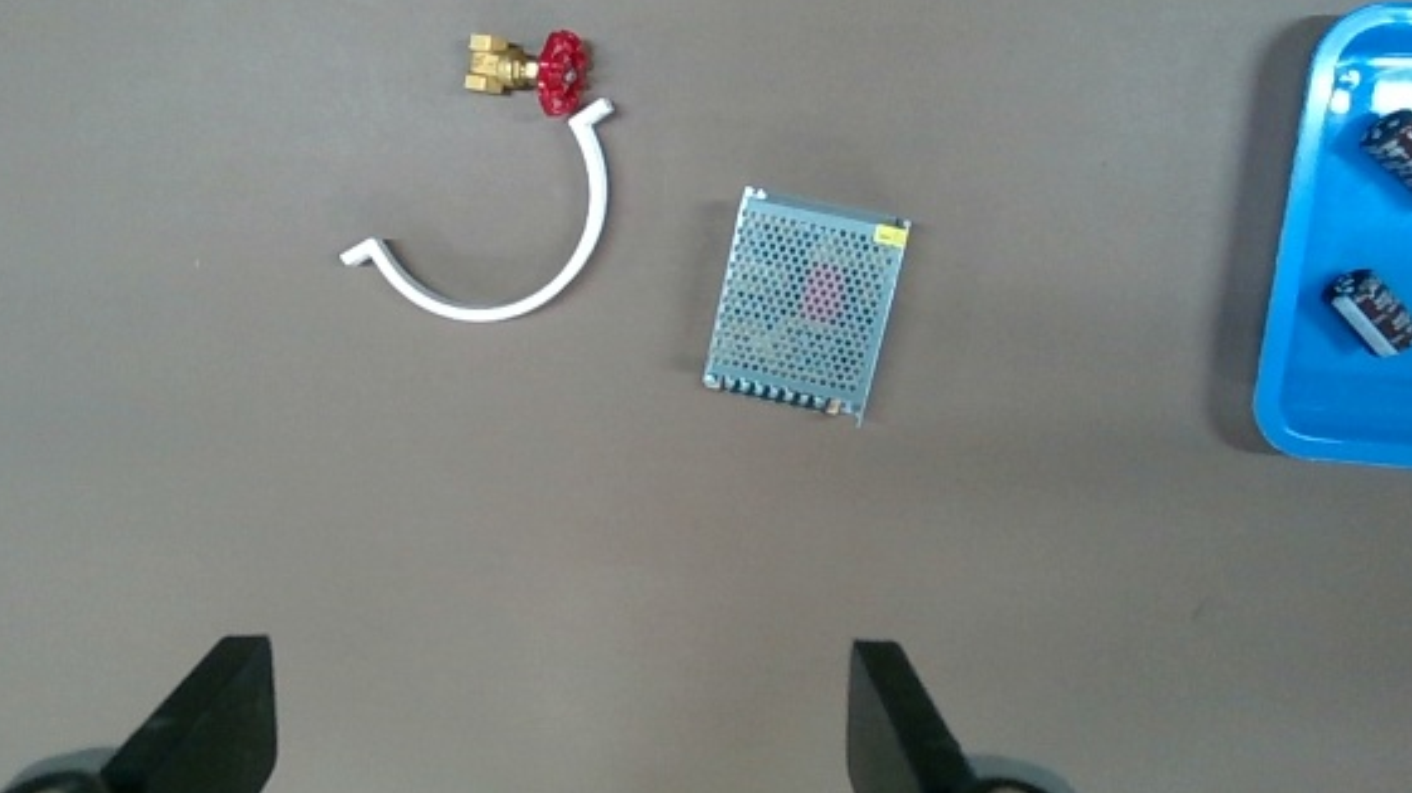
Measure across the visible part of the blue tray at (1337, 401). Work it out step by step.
Physical span ≈ 25.3 cm
Edge pixels: (1336, 26), (1336, 459)
Span in the image = 459 - 26 = 433 px
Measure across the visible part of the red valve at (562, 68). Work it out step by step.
Physical span ≈ 5.0 cm
Edge pixels: (556, 117), (567, 32)
Span in the image = √((567 - 556)² + (117 - 32)²) = 86 px
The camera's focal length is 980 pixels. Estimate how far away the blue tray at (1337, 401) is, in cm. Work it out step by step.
Depth = focal length · physical span / span in the image = 980 · 25.3 / 433 = 57.3 cm
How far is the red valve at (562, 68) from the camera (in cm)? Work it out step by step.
Depth = focal length · physical span / span in the image = 980 · 5.0 / 86 = 57.0 cm
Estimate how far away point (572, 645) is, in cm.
67.9
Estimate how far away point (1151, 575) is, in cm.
63.2
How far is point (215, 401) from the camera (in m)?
0.677
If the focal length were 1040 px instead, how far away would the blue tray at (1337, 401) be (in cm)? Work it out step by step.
Depth = focal length · physical span / span in the image = 1040 · 25.3 / 433 = 60.8 cm
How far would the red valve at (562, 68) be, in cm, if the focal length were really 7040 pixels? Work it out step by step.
Depth = focal length · physical span / span in the image = 7040 · 5.0 / 86 = 409.3 cm
